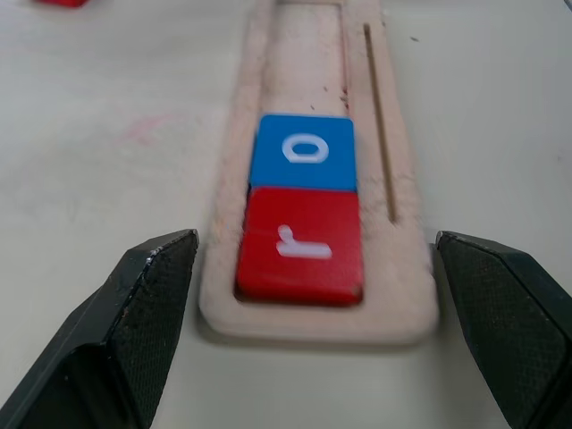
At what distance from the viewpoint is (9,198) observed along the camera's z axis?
10.7 centimetres

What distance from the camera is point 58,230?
103mm

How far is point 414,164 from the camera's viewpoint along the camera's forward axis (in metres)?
0.122

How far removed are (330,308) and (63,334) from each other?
5.9 centimetres

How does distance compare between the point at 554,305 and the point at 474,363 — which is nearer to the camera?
the point at 554,305

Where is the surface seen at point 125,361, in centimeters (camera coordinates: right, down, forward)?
(-2.8, 2.5, 6.1)

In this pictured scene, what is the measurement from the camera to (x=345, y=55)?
15.3cm

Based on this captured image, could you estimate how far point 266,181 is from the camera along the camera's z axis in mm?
103

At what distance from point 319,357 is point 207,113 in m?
0.094

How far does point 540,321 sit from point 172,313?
76 mm

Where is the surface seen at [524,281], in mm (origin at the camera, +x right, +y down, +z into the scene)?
(46, 12, 67)

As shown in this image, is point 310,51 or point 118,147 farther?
point 310,51

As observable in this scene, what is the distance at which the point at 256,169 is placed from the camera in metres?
0.106

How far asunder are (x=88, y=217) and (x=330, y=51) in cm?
12.0

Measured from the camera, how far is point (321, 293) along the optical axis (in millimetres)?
88

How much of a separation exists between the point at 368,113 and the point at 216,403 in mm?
108

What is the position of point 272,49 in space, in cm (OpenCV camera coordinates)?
(-0.7, -7.5, 15.4)

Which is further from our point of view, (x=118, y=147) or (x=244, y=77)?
(x=244, y=77)

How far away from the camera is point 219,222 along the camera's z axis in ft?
0.332

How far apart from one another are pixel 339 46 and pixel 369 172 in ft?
0.249

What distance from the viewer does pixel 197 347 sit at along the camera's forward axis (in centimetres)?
8.6

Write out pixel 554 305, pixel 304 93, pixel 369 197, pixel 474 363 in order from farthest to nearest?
pixel 304 93, pixel 369 197, pixel 474 363, pixel 554 305

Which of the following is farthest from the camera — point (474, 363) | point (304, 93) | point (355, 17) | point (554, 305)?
point (355, 17)
